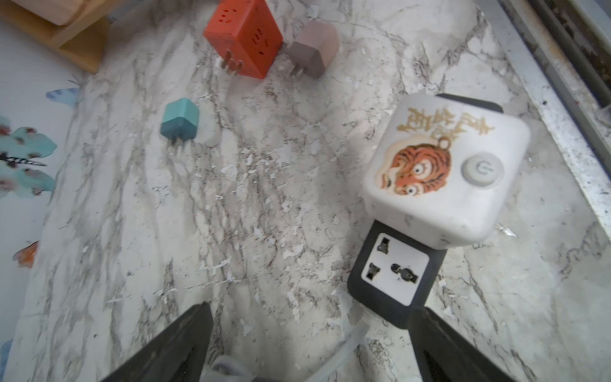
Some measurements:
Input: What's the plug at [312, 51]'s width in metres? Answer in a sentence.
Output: To grasp the plug at [312, 51], the gripper must open about 0.045 m.
